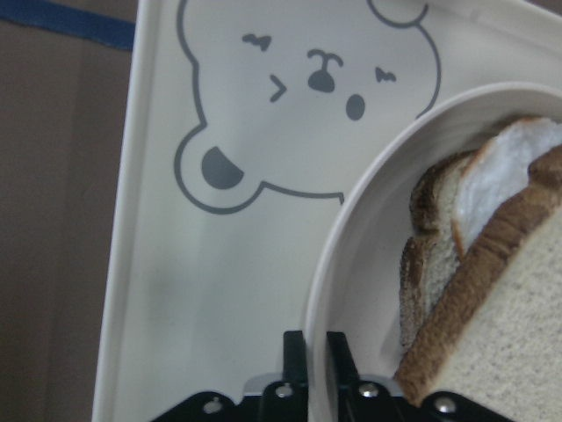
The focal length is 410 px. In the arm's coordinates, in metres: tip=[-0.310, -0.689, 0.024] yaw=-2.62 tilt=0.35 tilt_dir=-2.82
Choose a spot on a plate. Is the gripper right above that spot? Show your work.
Plate: pixel (354, 301)
Spot straight below the gripper: (312, 355)
Error right in the image ≈ 0.023 m
Error up in the image ≈ 0.017 m
Image right, in the arm's axes = (cos(yaw), sin(yaw)) = (cos(-2.62), sin(-2.62)) = (-0.867, -0.498)
Image up, in the arm's axes = (-sin(yaw), cos(yaw)) = (0.498, -0.867)
Move = error right × image right + error up × image up = 0.023 × (-0.867, -0.498) + 0.017 × (0.498, -0.867) = (-0.011, -0.026) m
Target = tip + move = (-0.310, -0.689) + (-0.011, -0.026) = (-0.321, -0.715) m
Distance to move = √((-0.011)² + (-0.026)²) = 0.028 m
Lined up (within 0.02 m)? 0.028 ≥ 0.02, so no
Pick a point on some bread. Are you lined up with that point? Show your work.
Bread: pixel (430, 259)
Spot straight below the gripper: (312, 355)
Error right in the image ≈ 0.051 m
Error up in the image ≈ 0.036 m
Image right, in the arm's axes = (cos(yaw), sin(yaw)) = (cos(-2.62), sin(-2.62)) = (-0.867, -0.498)
Image up, in the arm's axes = (-sin(yaw), cos(yaw)) = (0.498, -0.867)
Move = error right × image right + error up × image up = 0.051 × (-0.867, -0.498) + 0.036 × (0.498, -0.867) = (-0.026, -0.057) m
Target = tip + move = (-0.310, -0.689) + (-0.026, -0.057) = (-0.336, -0.746) m
Distance to move = √((-0.026)² + (-0.057)²) = 0.063 m
Lined up (within 0.02 m)? 0.063 ≥ 0.02, so no
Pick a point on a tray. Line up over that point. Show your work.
Tray: pixel (264, 103)
Spot straight below the gripper: (312, 355)
Error right in the image ≈ -0.012 m
Error up in the image ≈ 0.099 m
Image right, in the arm's axes = (cos(yaw), sin(yaw)) = (cos(-2.62), sin(-2.62)) = (-0.867, -0.498)
Image up, in the arm's axes = (-sin(yaw), cos(yaw)) = (0.498, -0.867)
Move = error right × image right + error up × image up = -0.012 × (-0.867, -0.498) + 0.099 × (0.498, -0.867) = (0.060, -0.080) m
Target = tip + move = (-0.310, -0.689) + (0.060, -0.080) = (-0.250, -0.769) m
Distance to move = √(0.060² + (-0.080)²) = 0.100 m
Already lined up (within 0.02 m)? 0.100 ≥ 0.02, so no
